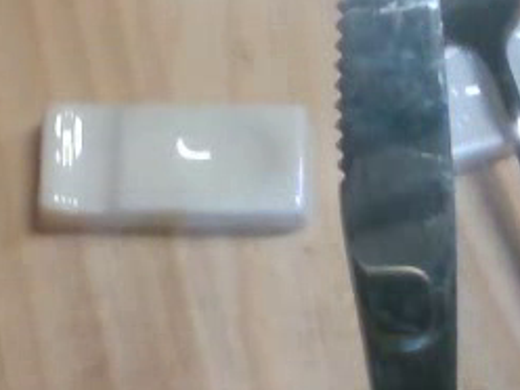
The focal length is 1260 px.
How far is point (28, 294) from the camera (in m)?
0.37
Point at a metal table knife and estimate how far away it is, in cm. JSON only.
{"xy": [399, 212], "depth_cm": 16.4}
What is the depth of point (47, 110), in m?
0.36
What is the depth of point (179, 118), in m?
0.36
